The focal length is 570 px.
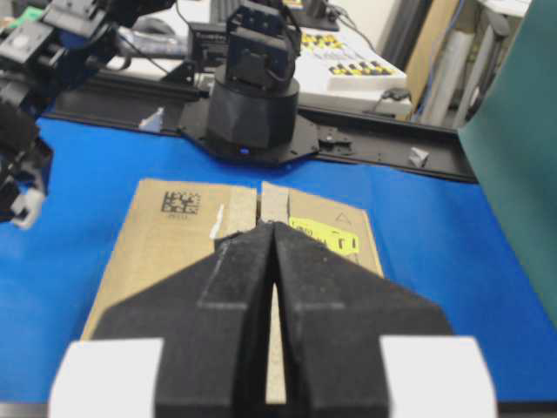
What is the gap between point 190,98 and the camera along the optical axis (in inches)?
36.07

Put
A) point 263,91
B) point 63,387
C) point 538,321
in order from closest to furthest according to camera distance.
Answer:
point 63,387 < point 538,321 < point 263,91

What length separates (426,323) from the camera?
8.9 centimetres

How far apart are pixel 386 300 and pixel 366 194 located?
66.0 centimetres

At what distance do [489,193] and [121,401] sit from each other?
0.786 metres

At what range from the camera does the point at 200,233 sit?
0.441 meters

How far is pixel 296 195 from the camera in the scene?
49.9 centimetres

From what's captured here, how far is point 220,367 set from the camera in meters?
0.077

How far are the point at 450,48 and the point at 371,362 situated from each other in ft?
8.399

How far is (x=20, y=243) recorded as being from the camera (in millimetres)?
559

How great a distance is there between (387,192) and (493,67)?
4.780 ft

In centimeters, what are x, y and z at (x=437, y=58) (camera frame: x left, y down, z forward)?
(-70.6, -69.3, 247.0)

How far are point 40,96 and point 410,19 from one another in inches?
85.26

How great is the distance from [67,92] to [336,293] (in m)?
0.872

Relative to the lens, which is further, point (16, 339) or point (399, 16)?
point (399, 16)

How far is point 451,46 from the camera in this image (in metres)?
2.413

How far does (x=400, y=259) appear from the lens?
2.096 feet

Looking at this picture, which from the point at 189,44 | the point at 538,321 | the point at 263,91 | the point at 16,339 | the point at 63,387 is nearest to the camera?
the point at 63,387

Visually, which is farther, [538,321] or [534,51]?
[534,51]

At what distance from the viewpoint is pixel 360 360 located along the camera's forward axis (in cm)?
8.1

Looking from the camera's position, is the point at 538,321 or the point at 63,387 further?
the point at 538,321

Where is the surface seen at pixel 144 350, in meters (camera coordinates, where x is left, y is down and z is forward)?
(0.019, 0.020, 0.083)

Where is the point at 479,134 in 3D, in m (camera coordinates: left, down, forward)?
(-0.313, -0.128, 0.871)
